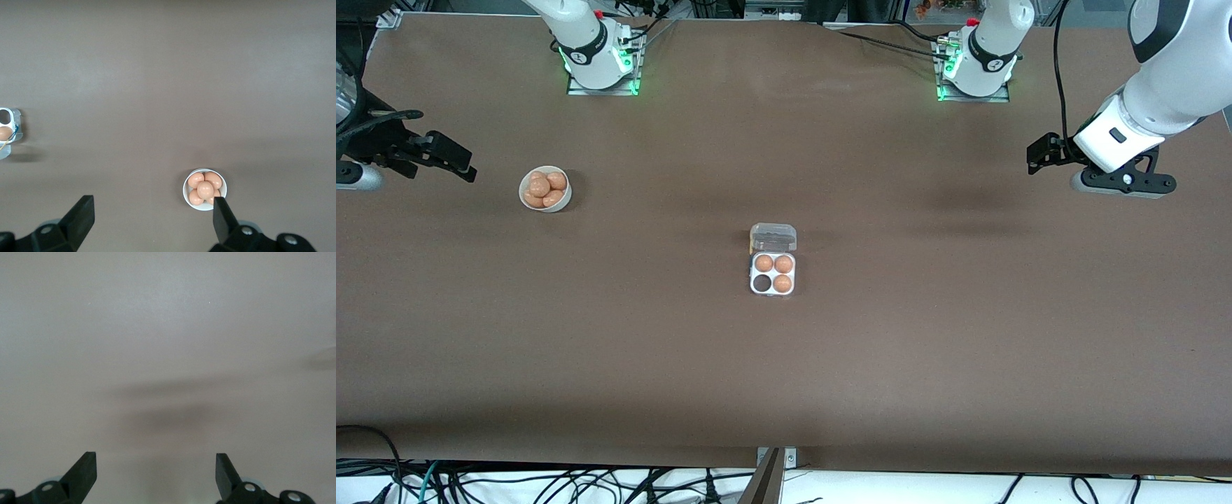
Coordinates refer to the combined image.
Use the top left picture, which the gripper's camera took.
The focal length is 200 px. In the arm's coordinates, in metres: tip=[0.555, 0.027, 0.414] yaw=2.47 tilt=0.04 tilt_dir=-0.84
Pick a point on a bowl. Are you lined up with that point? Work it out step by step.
Bowl: at (187, 195)
Going straight down, the gripper lands at: (170, 131)
Gap right in the picture ≈ 0.046 m
Gap up in the picture ≈ -0.175 m
Picture right, in the arm's axes = (cos(yaw), sin(yaw)) = (cos(2.47), sin(2.47)) = (-0.783, 0.622)
Picture up, in the arm's axes = (-sin(yaw), cos(yaw)) = (-0.622, -0.783)
Move = gap right · picture right + gap up · picture up = 0.046 · (-0.783, 0.622) + (-0.175) · (-0.622, -0.783) = (0.073, 0.166) m
New position = tip + move = (0.555, 0.027) + (0.073, 0.166) = (0.628, 0.193) m
Distance to move = √(0.073² + 0.166²) = 0.181 m
Lined up (within 0.02 m)? 0.181 ≥ 0.02, so no
